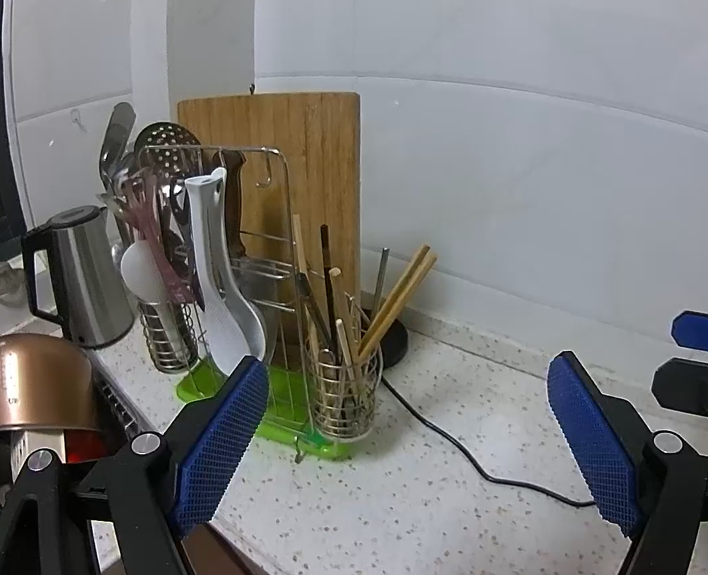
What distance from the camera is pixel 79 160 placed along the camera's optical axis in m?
0.675

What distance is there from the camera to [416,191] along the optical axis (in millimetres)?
627

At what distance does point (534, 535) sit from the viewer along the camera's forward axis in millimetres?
380

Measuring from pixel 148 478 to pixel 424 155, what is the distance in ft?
1.939

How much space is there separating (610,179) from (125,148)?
591mm

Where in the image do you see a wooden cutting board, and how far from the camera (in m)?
[304, 158], 0.407 m

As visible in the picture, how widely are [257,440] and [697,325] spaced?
51.7cm

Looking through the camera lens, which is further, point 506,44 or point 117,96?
point 117,96

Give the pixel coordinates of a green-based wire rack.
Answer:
(284, 411)

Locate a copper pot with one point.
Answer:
(37, 385)

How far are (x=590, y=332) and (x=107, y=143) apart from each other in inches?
26.80

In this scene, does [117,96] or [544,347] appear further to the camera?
[117,96]

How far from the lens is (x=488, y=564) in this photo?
35.8cm

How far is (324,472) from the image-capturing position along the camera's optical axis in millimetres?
484

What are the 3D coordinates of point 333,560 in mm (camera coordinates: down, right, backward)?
(297, -31, -378)

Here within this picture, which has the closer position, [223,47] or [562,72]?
[562,72]

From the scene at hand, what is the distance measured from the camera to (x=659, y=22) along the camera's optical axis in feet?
0.999

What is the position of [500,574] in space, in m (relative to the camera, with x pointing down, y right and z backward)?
(0.314, 0.144, -0.345)

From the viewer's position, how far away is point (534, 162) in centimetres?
49.1

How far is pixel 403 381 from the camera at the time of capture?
62.3cm

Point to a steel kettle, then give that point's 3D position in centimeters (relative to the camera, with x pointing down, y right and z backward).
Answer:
(84,278), at (-0.7, -49.6, -63.8)

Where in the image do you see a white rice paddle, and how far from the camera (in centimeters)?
(217, 265), 35.5 centimeters
